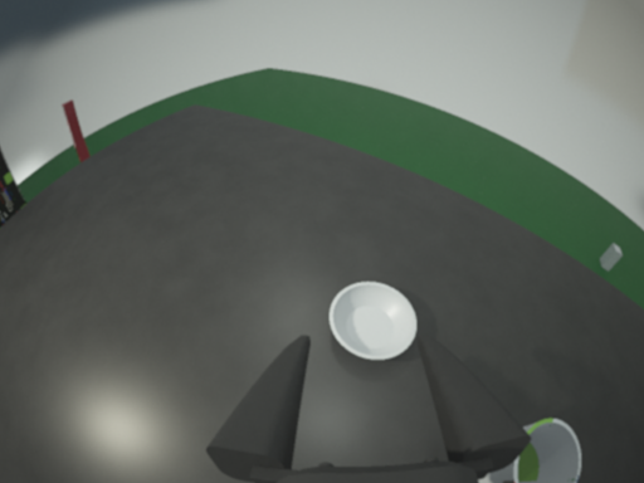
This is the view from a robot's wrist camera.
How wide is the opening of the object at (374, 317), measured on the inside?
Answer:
8.9 centimeters.
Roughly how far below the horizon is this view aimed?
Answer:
45°.
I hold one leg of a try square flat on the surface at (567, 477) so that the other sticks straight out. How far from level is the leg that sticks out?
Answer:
2°.
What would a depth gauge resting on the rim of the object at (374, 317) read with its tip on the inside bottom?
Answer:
2.0 centimeters.
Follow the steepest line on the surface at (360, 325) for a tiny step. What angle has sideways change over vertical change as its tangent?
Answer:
90°.
